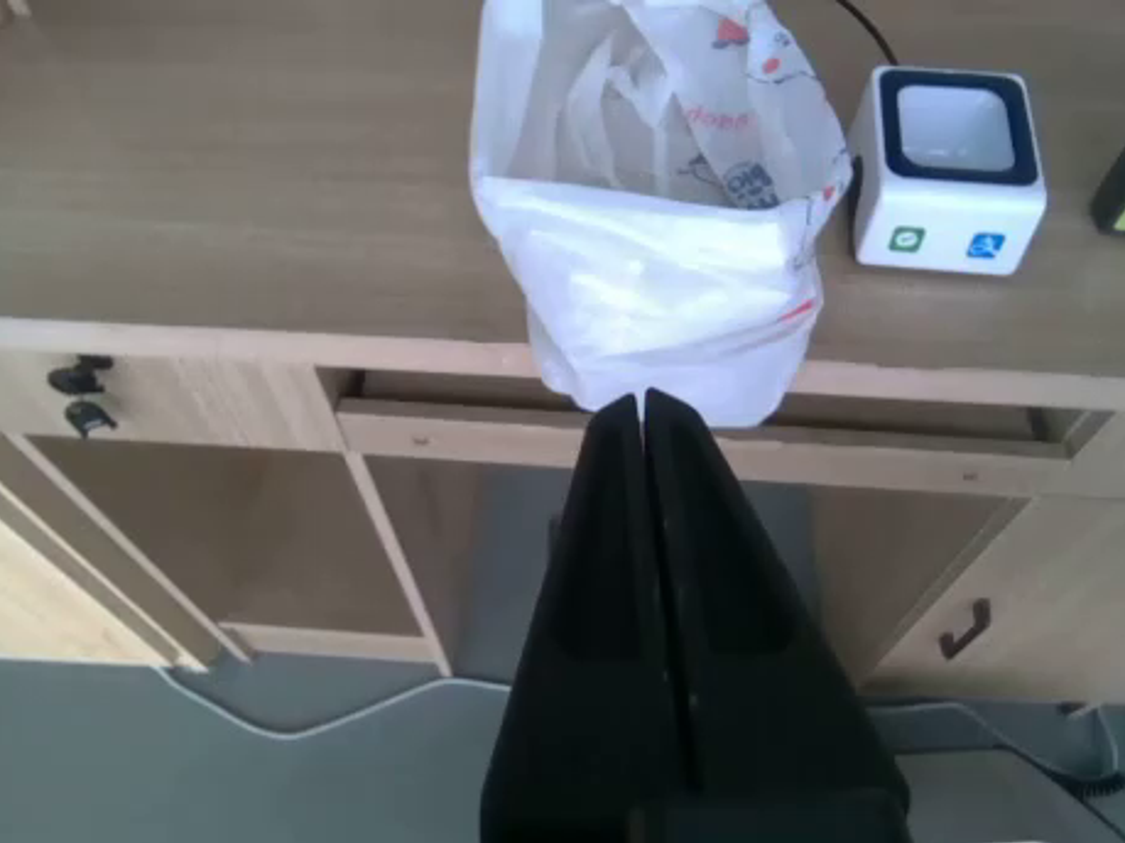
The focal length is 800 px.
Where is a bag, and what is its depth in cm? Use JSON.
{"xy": [650, 221], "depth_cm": 34.6}
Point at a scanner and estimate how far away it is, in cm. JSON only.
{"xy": [954, 167], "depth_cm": 43.2}
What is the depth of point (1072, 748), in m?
0.968
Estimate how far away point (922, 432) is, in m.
0.521
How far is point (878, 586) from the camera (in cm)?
84.9
